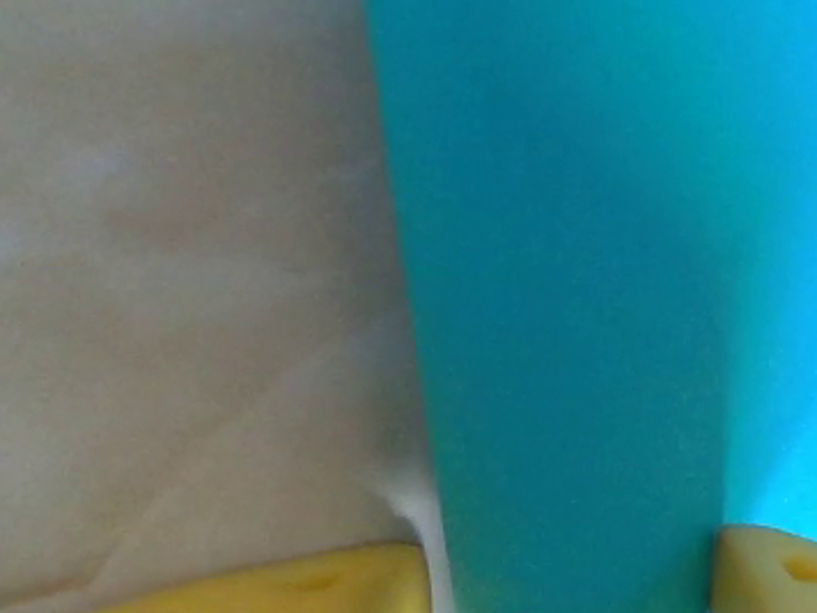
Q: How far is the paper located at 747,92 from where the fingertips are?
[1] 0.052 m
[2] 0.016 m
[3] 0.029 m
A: 1
